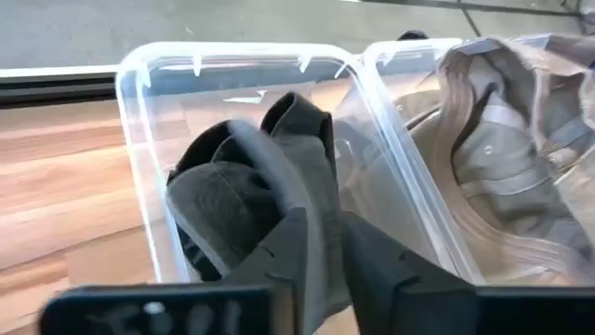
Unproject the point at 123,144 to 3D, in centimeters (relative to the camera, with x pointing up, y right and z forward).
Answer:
(2.6, -18.1, 30.6)

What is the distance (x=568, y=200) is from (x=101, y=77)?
0.451 meters

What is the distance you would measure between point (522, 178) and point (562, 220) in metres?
0.044

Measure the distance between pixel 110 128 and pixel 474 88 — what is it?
363 millimetres

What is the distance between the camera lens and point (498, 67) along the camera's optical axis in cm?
26.8

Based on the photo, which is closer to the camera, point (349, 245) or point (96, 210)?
point (349, 245)

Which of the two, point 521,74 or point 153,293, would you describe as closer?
point 153,293

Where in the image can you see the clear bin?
(140, 112)

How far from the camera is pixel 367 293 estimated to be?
76mm

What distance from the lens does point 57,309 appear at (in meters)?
0.036

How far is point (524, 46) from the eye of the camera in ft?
0.857

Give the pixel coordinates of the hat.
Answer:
(244, 199)

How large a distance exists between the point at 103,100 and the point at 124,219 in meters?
0.135

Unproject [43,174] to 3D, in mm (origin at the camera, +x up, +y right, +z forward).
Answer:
(-4, -230, 267)

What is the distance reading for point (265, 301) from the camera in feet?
0.117

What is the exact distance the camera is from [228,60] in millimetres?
239

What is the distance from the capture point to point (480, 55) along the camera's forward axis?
275 mm

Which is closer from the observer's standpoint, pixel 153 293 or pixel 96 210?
pixel 153 293

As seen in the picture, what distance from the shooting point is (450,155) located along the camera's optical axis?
0.309m
